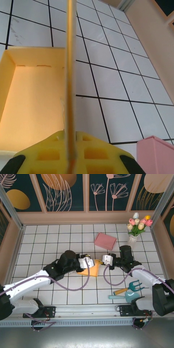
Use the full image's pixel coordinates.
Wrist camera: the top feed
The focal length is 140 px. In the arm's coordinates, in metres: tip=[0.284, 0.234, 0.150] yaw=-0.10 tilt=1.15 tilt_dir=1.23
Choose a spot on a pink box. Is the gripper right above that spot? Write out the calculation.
Pink box: at (161, 155)
Going straight down, the gripper lands at: (24, 167)
Offset right in the picture ≈ 0.234 m
Offset up in the picture ≈ 0.023 m
Picture right, in the arm's axes = (cos(yaw), sin(yaw)) = (cos(-0.10), sin(-0.10)) = (0.995, -0.100)
Picture up, in the arm's axes = (-sin(yaw), cos(yaw)) = (0.100, 0.995)
Move = offset right × picture right + offset up × picture up = 0.234 × (0.995, -0.100) + 0.023 × (0.100, 0.995) = (0.235, -0.001) m
New position = tip + move = (0.284, 0.234) + (0.235, -0.001) = (0.519, 0.233) m
Distance to move = √(0.235² + (-0.001)²) = 0.235 m
Lined up (within 0.02 m)? 0.235 ≥ 0.02, so no
